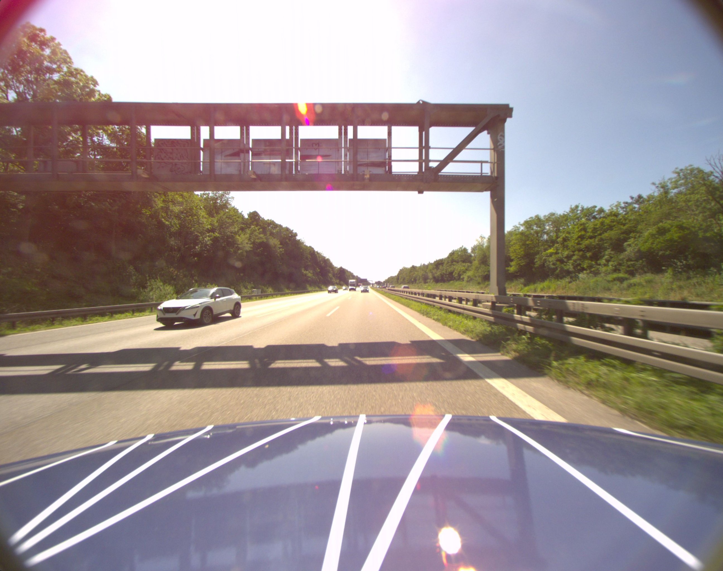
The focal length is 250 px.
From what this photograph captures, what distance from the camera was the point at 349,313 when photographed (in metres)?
15.2

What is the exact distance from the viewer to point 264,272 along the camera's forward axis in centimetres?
5868

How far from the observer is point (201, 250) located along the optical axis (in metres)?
34.7

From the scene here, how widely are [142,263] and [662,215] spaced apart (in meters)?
58.7

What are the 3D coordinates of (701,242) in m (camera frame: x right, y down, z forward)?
(29.86, -4.03, 22.38)

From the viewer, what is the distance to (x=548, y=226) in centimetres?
4455

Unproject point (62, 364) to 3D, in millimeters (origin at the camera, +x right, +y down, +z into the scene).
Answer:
(-7015, 1785, 5938)

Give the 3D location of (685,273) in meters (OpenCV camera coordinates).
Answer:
(30.35, -1.43, 23.87)

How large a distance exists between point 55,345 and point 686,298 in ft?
125

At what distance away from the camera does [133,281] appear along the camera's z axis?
22.0 metres

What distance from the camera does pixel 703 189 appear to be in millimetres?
23923

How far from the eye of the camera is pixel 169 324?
10.4 metres

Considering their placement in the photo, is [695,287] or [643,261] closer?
[695,287]

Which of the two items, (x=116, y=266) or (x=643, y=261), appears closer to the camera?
(x=116, y=266)

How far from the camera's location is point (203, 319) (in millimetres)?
10785

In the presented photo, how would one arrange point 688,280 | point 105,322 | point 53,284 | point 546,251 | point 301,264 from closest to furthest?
1. point 105,322
2. point 53,284
3. point 688,280
4. point 546,251
5. point 301,264

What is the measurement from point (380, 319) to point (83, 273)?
23086mm

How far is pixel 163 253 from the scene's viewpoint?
106ft

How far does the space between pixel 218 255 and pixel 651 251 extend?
49.9 meters

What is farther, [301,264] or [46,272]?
[301,264]

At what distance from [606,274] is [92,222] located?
5390 centimetres

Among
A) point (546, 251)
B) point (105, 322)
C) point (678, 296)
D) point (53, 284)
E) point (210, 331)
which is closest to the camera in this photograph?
point (210, 331)

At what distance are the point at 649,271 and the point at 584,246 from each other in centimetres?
854
